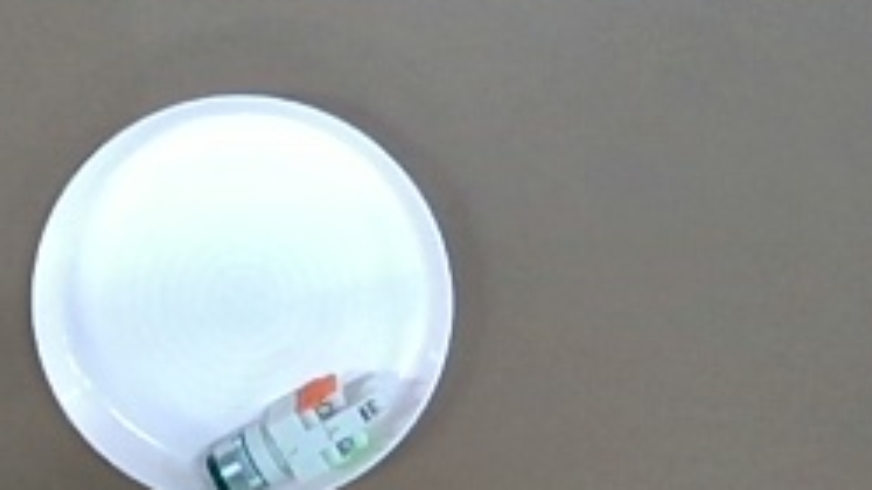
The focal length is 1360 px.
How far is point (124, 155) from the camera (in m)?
0.596
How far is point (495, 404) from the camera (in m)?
0.619
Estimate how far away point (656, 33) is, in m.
0.593
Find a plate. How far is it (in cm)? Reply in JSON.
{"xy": [239, 253], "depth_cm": 60.7}
